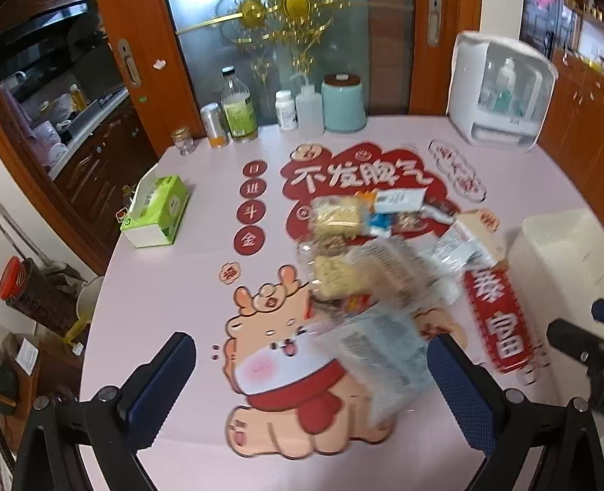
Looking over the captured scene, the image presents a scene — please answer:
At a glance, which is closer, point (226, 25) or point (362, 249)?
point (362, 249)

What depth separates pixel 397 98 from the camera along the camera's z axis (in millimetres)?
692

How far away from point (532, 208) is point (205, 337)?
0.682 meters

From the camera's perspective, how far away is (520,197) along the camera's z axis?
0.468 m

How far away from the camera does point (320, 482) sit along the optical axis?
0.768 ft

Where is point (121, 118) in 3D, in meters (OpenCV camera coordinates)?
(-1.152, -0.824, 1.363)

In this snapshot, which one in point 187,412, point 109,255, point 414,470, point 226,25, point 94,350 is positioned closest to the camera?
point 414,470

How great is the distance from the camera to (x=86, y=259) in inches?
43.73

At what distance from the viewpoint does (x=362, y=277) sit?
0.344 meters

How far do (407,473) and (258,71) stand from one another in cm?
86.3

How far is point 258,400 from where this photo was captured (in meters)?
0.306

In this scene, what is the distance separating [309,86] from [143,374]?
2.075 feet

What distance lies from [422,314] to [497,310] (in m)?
0.129

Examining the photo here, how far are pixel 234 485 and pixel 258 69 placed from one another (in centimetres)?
84.7

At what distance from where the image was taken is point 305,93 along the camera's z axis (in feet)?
1.859

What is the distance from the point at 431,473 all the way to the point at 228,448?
25.3cm

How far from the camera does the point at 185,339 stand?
0.335ft

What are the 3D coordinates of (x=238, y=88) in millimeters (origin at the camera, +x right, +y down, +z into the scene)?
(-151, -375, 572)

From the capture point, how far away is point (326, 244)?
407 mm

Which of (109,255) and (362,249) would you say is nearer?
(362,249)

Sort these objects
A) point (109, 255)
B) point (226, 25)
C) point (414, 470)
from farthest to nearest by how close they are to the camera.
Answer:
1. point (109, 255)
2. point (226, 25)
3. point (414, 470)

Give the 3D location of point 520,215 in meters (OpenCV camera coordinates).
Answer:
(0.447, -0.067, 0.438)

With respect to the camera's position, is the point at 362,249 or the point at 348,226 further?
the point at 348,226
